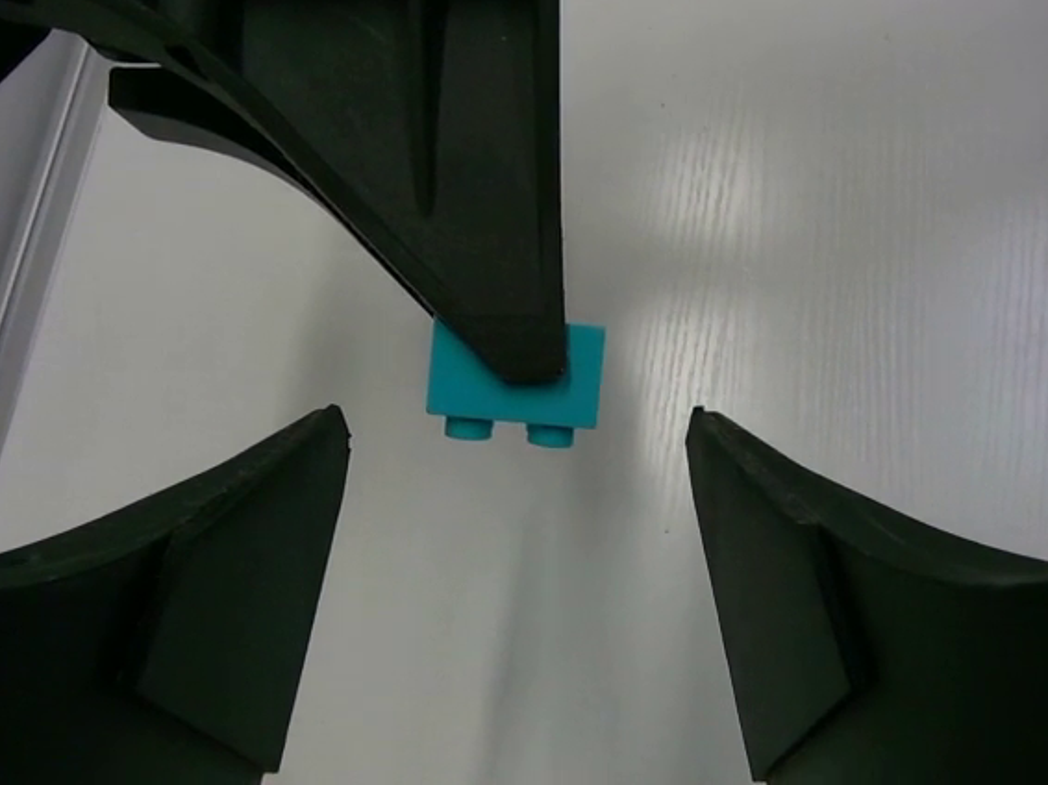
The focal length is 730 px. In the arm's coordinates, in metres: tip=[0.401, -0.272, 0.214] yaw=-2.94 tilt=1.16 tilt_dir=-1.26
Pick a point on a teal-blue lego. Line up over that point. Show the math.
Teal-blue lego: pixel (469, 395)
Going straight down, the gripper lands at: (514, 431)
Gap right in the picture ~ -0.002 m
Gap up in the picture ~ 0.002 m
Picture right, in the arm's axes = (cos(yaw), sin(yaw)) = (cos(-2.94), sin(-2.94)) = (-0.980, -0.200)
Picture up, in the arm's axes = (-sin(yaw), cos(yaw)) = (0.200, -0.980)
Move = gap right * picture right + gap up * picture up = -0.002 * (-0.980, -0.200) + 0.002 * (0.200, -0.980) = (0.002, -0.002) m
Target = tip + move = (0.401, -0.272) + (0.002, -0.002) = (0.403, -0.274) m
Distance to move = sqrt(0.002**2 + (-0.002)**2) = 0.003 m
Lined up already (within 0.02 m)? 0.003 < 0.02, so yes
